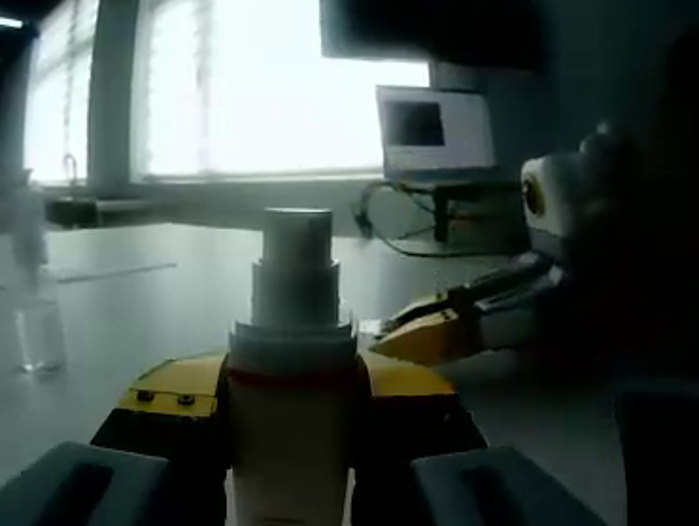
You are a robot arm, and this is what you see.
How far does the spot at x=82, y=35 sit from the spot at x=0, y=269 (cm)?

Roughly 300.6 centimeters.

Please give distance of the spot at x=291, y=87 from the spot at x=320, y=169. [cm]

Roughly 37.0 centimeters.

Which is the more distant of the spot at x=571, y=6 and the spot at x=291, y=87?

The spot at x=291, y=87.

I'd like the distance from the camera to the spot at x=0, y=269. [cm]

Roughly 46.0 centimeters.

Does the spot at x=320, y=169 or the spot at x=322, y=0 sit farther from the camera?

The spot at x=320, y=169.

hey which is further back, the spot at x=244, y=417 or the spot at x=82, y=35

The spot at x=82, y=35.

